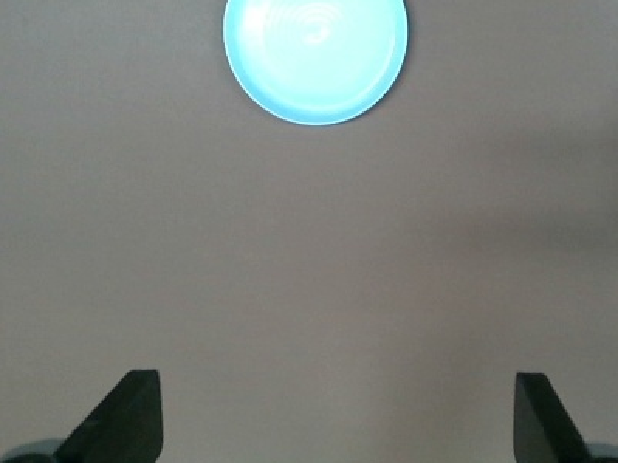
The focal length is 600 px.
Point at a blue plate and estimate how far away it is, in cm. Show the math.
Position in the image: (316, 17)
Edge pixels: (223, 30), (406, 30)
Size in the image = 406 - 223 = 183 px
Actual size ≈ 18.4 cm
Depth = focal length × actual size / size in the image = 600 × 18.4 / 183 = 60.3 cm
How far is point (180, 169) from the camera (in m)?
0.65
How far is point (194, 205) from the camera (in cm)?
65.9
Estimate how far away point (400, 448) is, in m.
0.71
